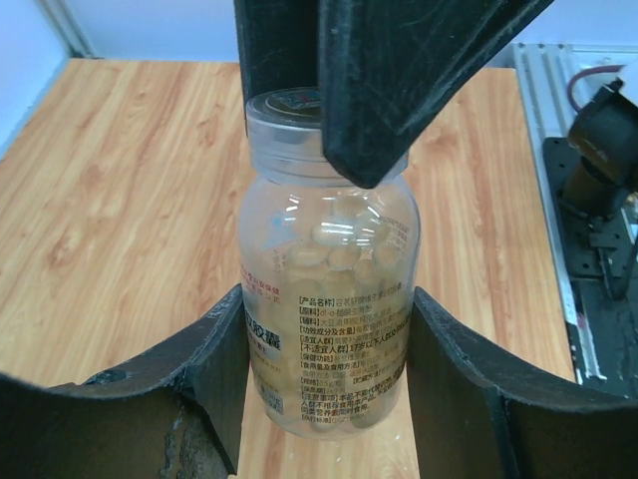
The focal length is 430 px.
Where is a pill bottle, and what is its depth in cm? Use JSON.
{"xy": [326, 232], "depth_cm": 9.8}
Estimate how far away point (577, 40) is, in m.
0.659
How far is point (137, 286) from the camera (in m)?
0.465
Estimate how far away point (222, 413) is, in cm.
9.5
